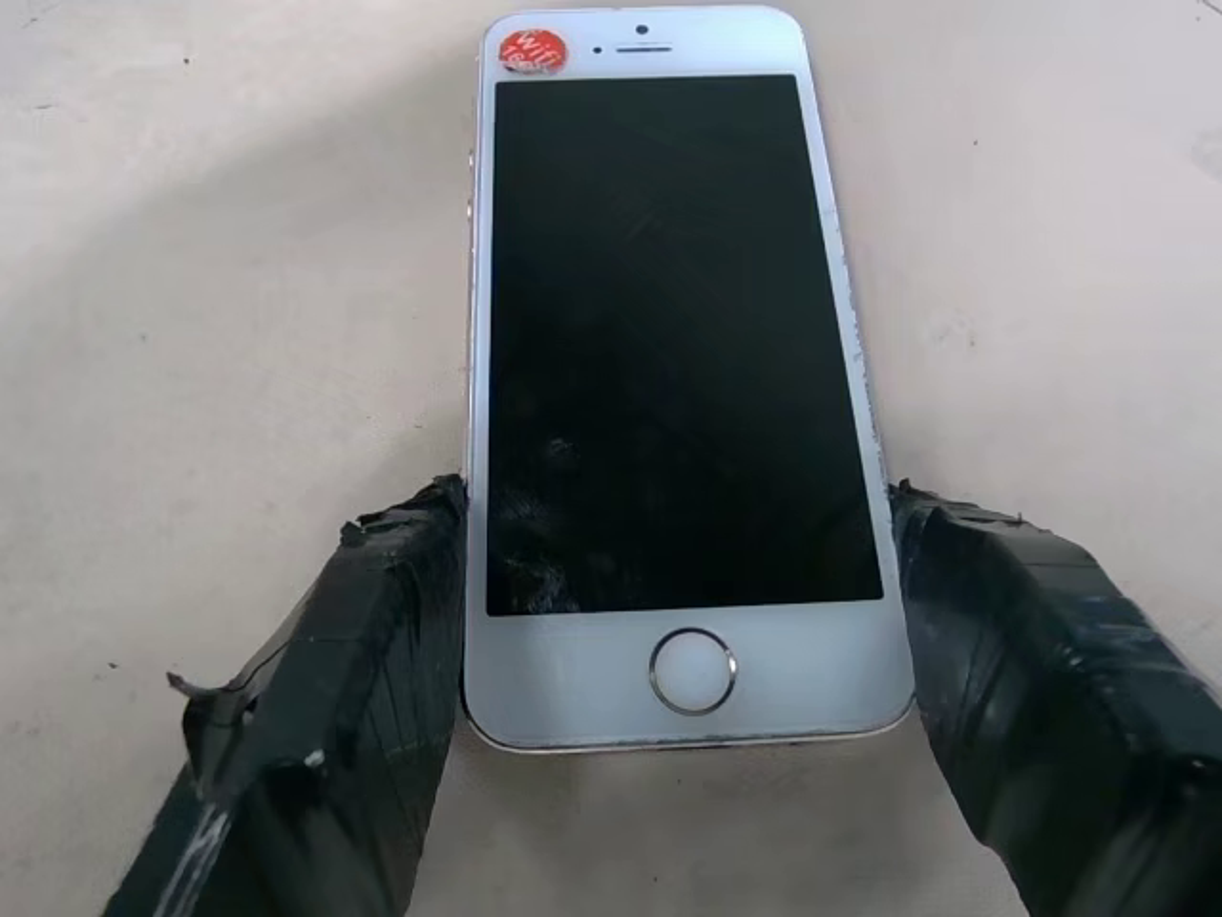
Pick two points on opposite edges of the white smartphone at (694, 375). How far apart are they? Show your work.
Physical size ≈ 5.5 cm
Edges: (468, 384), (863, 369)
Size in the image = sqrt((863 - 468)^2 + (384 - 369)^2) = 395 px
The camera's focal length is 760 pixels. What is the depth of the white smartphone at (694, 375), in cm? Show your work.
Depth = focal length * physical size / size in the image = 760 * 5.5 / 395 = 10.6 cm
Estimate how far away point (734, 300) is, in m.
0.110
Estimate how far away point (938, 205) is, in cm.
11.8
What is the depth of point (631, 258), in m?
0.112
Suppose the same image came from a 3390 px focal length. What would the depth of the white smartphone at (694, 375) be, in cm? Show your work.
Depth = focal length * physical size / size in the image = 3390 * 5.5 / 395 = 47.2 cm
